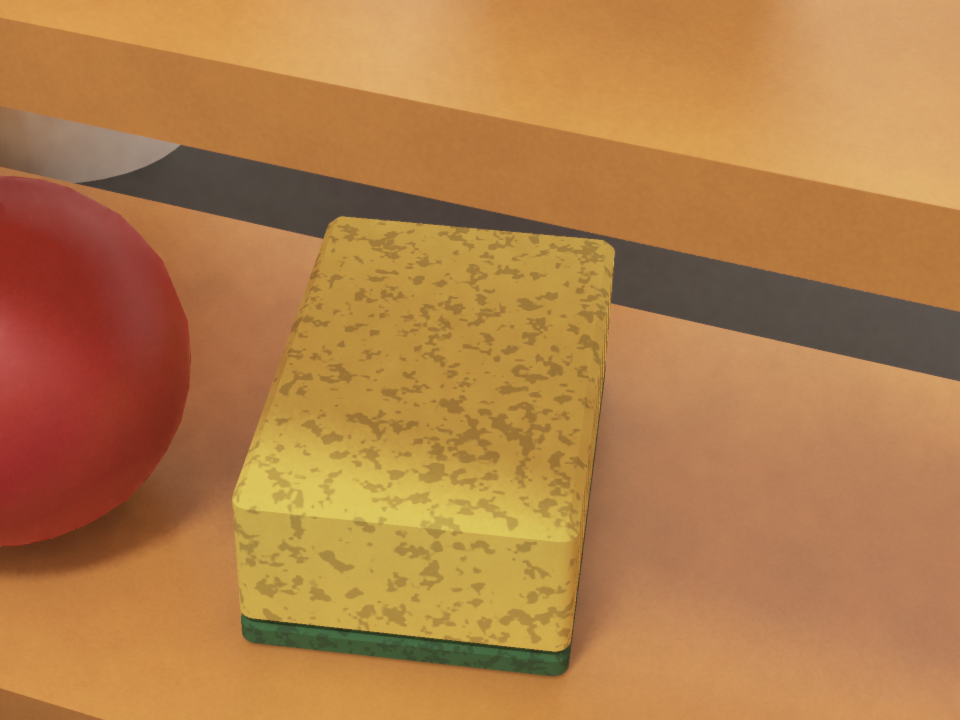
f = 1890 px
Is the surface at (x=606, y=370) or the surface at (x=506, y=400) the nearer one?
Looks like the surface at (x=506, y=400).
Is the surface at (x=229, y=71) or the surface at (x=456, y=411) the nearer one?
Looks like the surface at (x=229, y=71).
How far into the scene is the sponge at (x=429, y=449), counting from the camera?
Roughly 37 centimetres.
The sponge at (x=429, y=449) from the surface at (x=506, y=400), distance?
I get 2 centimetres.
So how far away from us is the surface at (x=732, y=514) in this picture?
About 42 centimetres from the camera.
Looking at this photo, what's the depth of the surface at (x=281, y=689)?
The camera is 37 centimetres from the surface at (x=281, y=689).
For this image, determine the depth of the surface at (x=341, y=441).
It's about 37 centimetres away.
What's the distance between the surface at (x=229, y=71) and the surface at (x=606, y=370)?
About 21 centimetres apart.
